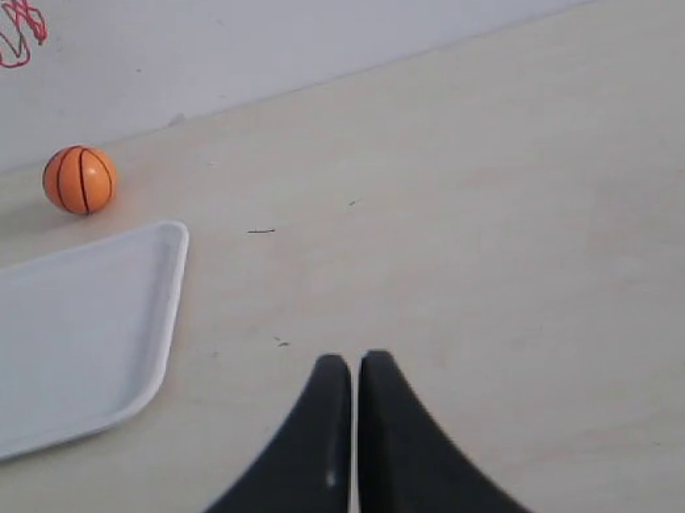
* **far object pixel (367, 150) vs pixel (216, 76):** Pixel (216, 76)
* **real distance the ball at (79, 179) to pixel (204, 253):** 144 mm
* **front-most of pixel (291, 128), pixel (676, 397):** Pixel (676, 397)
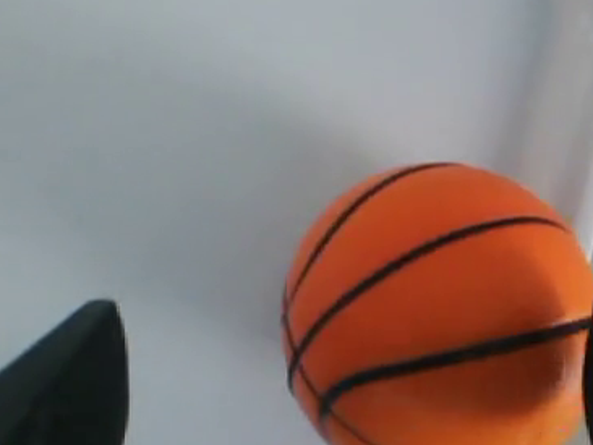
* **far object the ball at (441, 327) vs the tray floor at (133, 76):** The tray floor
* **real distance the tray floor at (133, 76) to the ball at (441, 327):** 110 mm
